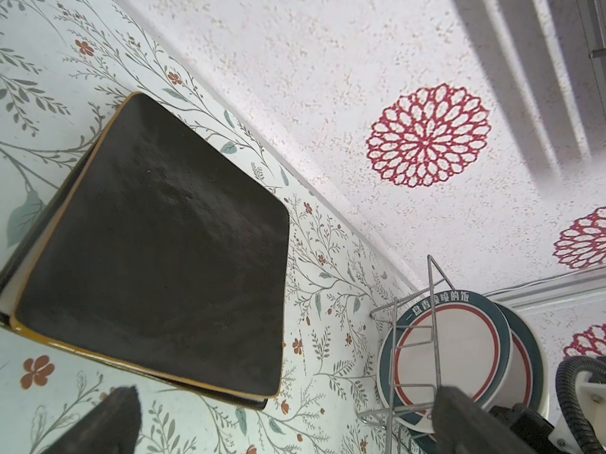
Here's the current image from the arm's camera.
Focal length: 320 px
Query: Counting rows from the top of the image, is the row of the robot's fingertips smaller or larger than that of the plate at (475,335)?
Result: The row number is larger for the robot's fingertips.
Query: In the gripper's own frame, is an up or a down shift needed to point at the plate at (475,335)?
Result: To aim directly at the plate at (475,335), the end effector must shift, in its own frame, down.
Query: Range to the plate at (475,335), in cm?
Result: Measured from the camera, the plate at (475,335) is 36.8 centimeters away.
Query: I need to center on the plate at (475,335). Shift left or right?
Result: For alignment with the plate at (475,335), the direction of travel is right.
